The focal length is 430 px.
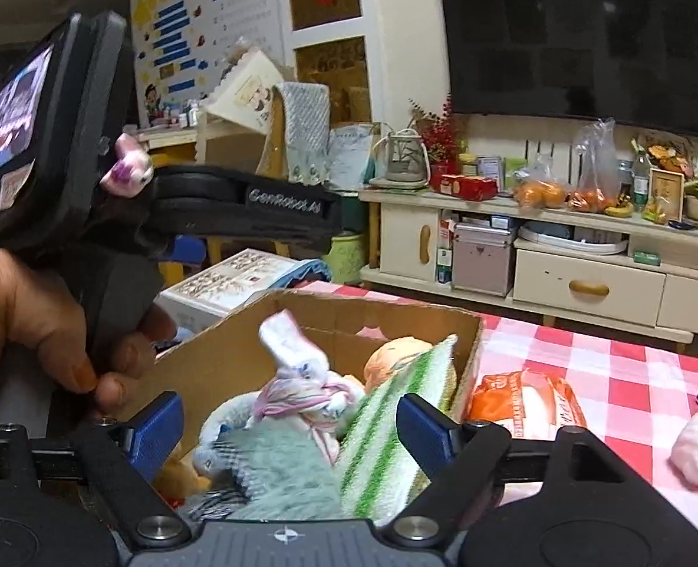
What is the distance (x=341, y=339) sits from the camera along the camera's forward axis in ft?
1.438

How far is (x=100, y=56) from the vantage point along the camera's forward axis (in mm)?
102

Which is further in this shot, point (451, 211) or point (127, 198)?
point (451, 211)

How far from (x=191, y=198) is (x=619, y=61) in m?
1.628

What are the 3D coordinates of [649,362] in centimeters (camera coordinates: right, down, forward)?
(37.5, 9.0, 45.1)

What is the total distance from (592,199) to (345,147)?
104.7cm

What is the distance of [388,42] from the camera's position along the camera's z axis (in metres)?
1.687

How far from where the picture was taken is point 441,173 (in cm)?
158.2

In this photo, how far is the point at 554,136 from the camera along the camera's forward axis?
1436mm

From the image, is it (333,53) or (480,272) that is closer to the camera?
(480,272)

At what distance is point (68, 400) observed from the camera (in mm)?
133

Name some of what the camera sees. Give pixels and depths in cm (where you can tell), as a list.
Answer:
- teal plush [280, 470]
- orange packet [522, 399]
- box [374, 321]: 42.2 cm
- orange plush [392, 355]
- green striped cloth [386, 440]

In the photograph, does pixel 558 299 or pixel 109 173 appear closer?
pixel 109 173

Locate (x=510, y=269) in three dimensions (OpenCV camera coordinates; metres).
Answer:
(0.530, -0.049, 1.396)

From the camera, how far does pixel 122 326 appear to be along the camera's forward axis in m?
0.149

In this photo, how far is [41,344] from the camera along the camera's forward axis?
4.39 inches

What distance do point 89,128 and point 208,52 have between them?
8.589 ft

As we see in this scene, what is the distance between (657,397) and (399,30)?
67.44 inches
